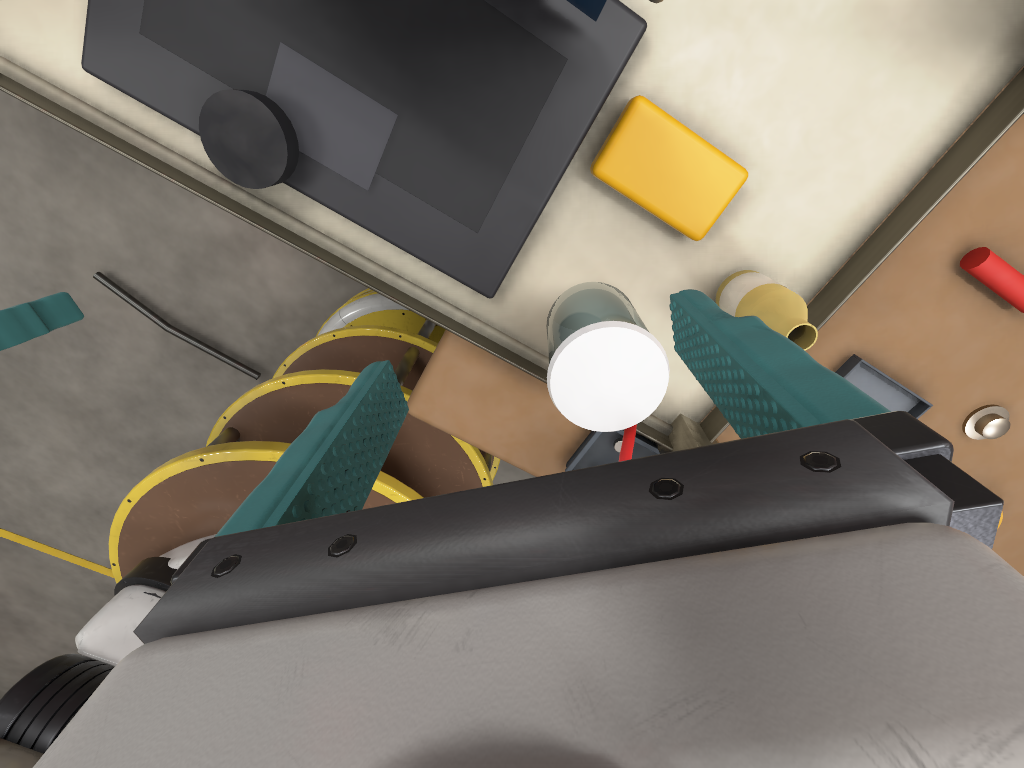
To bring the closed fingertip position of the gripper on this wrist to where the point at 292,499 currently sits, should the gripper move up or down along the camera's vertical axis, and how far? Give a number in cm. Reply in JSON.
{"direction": "down", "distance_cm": 3.9}

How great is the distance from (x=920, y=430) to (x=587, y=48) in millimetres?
473

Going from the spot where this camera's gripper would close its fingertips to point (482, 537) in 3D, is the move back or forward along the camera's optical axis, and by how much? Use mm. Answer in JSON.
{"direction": "back", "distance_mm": 118}

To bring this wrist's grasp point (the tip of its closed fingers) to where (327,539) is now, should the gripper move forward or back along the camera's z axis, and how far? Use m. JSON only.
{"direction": "back", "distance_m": 0.109}

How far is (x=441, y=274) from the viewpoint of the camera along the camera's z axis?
552mm

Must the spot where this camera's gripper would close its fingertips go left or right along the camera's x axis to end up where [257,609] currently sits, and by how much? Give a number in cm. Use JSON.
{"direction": "left", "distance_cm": 4.3}

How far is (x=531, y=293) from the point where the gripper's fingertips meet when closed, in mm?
385

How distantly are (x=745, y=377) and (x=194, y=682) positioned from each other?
11.7 cm

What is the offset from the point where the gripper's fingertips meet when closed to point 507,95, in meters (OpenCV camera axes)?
(-0.012, -0.265, 0.262)

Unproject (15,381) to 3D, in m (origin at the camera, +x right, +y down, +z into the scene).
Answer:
(-1.731, -0.009, 1.625)

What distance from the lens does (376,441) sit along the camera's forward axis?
16.1 centimetres

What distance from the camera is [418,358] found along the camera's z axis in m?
1.033

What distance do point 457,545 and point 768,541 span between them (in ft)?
0.133

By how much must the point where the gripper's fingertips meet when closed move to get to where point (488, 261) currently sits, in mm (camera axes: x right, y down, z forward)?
(-34, -126, 335)

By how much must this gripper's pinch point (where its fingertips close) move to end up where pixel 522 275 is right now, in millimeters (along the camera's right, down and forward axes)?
(5, -116, 363)

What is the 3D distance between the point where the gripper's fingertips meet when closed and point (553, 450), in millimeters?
502

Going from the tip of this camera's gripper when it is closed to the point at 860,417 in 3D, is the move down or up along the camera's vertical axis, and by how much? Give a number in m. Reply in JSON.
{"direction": "down", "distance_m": 0.017}

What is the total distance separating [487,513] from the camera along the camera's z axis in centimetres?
7.2

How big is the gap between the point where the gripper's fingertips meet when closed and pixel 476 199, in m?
0.359

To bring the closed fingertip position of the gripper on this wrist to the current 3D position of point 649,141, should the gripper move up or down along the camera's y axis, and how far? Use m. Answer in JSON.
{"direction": "up", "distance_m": 0.222}
